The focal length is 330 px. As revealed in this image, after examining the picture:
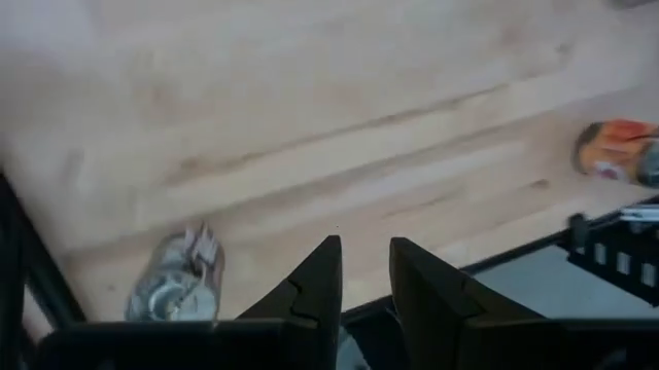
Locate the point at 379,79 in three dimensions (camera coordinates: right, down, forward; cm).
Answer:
(5.2, -11.9, 36.5)

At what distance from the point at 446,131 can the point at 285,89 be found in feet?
0.652

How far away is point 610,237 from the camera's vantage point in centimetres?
61.5

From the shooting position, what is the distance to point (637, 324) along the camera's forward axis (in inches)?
1.40

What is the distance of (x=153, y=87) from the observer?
313 millimetres

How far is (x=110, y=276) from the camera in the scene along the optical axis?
35.0 centimetres

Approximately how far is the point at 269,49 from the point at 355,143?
13.4cm

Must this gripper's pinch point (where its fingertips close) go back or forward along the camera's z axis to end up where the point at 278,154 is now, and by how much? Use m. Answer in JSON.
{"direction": "forward", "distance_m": 0.251}

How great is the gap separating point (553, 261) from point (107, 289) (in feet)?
2.050

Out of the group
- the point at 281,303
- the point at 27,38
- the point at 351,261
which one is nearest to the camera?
the point at 281,303

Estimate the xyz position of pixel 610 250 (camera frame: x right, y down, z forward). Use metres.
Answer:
(0.523, 0.117, 0.620)

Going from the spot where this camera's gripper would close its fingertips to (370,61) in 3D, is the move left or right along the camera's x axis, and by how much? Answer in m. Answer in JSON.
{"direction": "right", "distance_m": 0.031}

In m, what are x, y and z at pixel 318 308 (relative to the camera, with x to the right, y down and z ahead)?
(-0.002, 0.022, 0.062)

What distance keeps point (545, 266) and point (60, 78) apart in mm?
679

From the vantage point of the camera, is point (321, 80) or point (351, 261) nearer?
point (321, 80)

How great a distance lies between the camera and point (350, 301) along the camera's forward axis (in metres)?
0.437

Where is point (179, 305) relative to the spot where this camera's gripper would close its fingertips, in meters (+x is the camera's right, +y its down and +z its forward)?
(-0.138, 0.080, 0.168)

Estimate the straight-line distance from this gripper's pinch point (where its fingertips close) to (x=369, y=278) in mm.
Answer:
341

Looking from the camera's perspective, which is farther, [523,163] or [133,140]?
[523,163]

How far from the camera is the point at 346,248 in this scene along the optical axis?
414 millimetres

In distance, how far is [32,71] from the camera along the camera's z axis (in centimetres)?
28.6

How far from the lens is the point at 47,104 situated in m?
0.295

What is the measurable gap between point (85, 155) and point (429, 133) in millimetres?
363

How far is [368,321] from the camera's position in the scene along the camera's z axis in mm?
450

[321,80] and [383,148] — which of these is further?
[383,148]

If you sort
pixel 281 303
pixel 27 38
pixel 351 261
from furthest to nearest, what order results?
pixel 351 261, pixel 27 38, pixel 281 303

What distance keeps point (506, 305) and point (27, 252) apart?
0.408 metres
